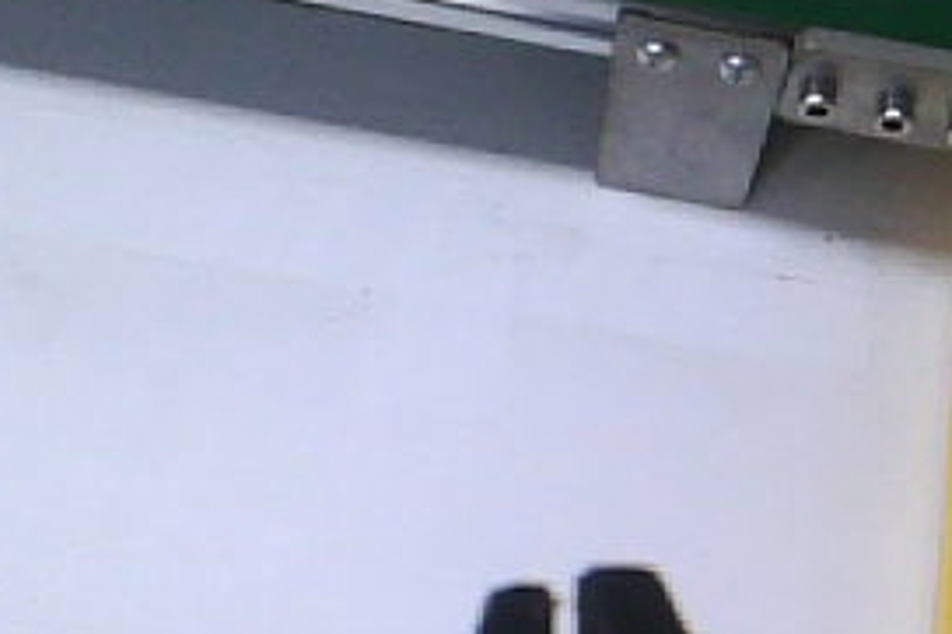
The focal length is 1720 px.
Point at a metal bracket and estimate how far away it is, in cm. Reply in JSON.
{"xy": [691, 89], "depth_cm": 33.4}
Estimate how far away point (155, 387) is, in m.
0.357
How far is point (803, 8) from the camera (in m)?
0.319
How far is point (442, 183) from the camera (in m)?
0.378
